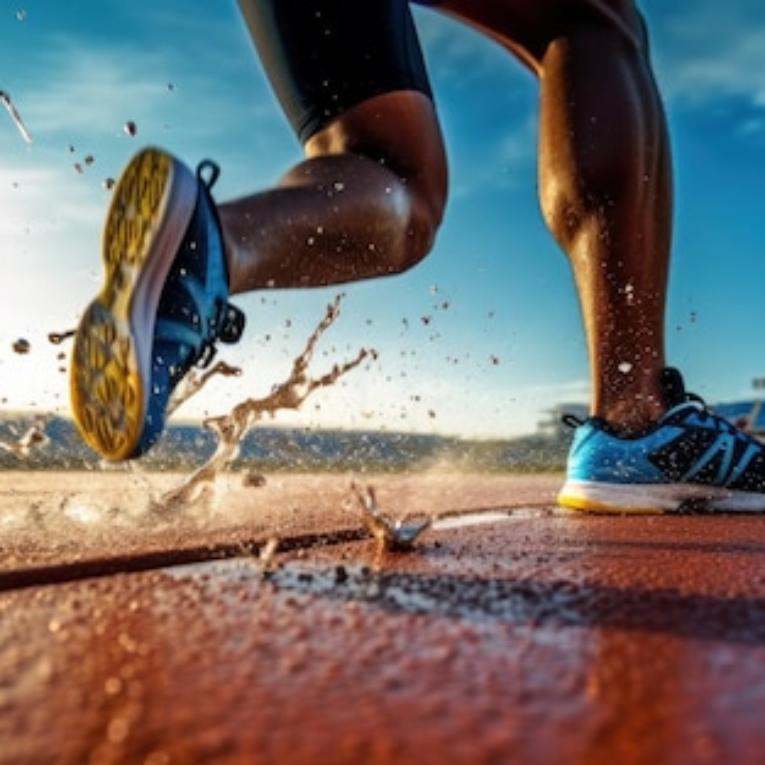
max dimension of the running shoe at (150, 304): 10.6 inches
